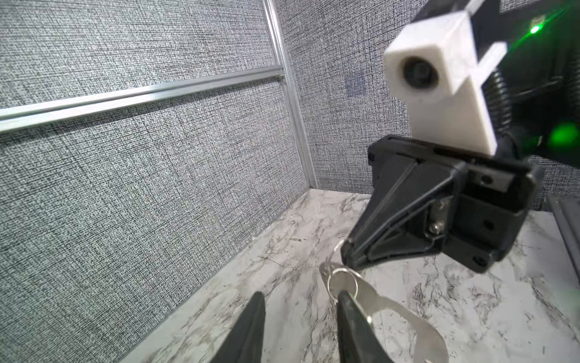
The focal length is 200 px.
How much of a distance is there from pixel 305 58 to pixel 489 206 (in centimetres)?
75.2

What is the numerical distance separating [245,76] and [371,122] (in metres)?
0.439

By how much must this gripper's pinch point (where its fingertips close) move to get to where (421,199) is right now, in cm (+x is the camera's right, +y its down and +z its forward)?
(7.4, -4.4, 2.7)

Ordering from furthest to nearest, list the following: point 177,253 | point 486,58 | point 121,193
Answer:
point 177,253 → point 121,193 → point 486,58

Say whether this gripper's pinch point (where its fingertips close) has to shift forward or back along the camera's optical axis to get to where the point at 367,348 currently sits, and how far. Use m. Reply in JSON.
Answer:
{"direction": "back", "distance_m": 0.034}

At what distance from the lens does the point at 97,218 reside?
0.433 meters

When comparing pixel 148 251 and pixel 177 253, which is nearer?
pixel 148 251

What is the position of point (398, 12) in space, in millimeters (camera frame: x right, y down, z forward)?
(260, -423, 525)

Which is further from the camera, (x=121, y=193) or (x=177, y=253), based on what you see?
(x=177, y=253)

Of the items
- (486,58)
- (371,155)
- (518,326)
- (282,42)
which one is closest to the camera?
(486,58)

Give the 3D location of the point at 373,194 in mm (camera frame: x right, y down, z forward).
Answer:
(52, 5, 140)

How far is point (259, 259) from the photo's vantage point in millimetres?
597

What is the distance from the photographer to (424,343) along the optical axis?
31.9 cm

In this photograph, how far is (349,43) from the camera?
2.047ft

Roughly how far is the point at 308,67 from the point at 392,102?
32.1 centimetres

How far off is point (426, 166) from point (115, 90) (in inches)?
23.37

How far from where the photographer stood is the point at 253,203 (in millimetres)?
742

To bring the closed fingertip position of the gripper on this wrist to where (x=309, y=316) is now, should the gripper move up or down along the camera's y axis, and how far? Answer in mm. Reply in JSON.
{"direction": "down", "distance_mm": 195}

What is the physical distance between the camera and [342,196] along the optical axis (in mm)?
776

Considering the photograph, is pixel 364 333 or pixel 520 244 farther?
pixel 520 244

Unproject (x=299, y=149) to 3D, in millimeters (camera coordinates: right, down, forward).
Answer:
(6, -155, 905)

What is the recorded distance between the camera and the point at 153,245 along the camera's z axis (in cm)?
51.6

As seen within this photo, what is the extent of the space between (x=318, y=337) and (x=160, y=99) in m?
0.590

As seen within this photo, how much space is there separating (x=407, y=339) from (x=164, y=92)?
681 millimetres

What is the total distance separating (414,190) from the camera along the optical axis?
0.412 ft

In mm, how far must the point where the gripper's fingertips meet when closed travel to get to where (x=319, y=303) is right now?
383

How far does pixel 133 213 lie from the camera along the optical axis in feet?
1.582
